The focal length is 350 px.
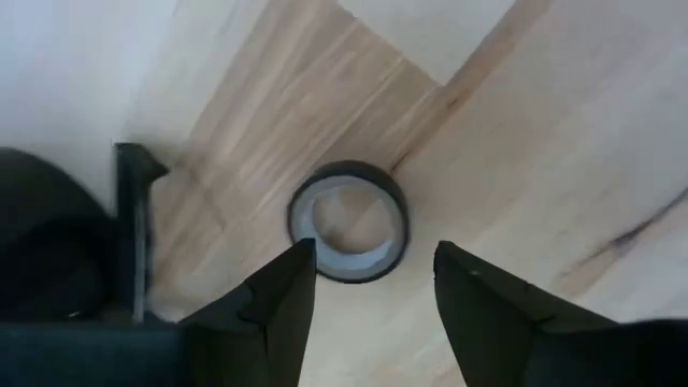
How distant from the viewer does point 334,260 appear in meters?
0.134

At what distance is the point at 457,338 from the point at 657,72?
96mm

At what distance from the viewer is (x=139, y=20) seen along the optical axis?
12.0 cm

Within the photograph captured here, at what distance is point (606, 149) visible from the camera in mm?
109

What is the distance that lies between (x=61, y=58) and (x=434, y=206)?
0.149 meters

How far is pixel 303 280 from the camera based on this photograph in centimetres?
8.2

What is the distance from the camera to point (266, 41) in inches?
4.54

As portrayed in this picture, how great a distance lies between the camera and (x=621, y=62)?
0.331ft

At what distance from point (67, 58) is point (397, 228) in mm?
138

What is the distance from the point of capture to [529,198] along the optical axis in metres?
0.118

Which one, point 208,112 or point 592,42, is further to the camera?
point 208,112

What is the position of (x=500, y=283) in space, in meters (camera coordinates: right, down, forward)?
(0.033, 0.019, 0.074)

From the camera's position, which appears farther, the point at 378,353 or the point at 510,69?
the point at 378,353

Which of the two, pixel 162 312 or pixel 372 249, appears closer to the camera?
pixel 372 249

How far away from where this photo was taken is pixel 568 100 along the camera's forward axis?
0.107m

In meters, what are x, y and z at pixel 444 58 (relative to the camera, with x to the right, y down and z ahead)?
(0.031, -0.043, 0.108)

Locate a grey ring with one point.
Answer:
[347, 221]

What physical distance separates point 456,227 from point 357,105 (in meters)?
0.056
